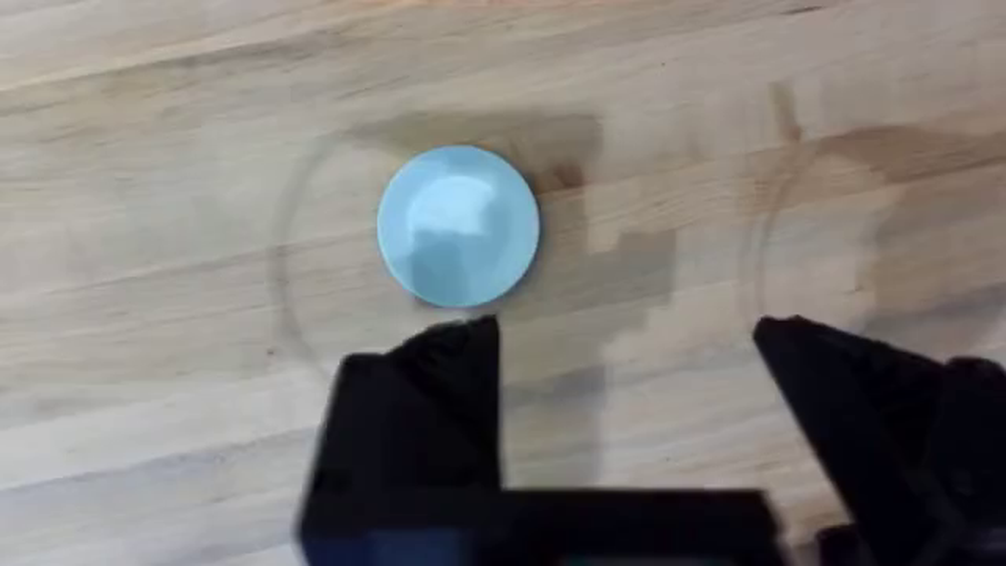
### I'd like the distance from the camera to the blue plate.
It's 16.3 inches away.

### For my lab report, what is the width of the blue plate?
I'd put it at 4.6 inches.

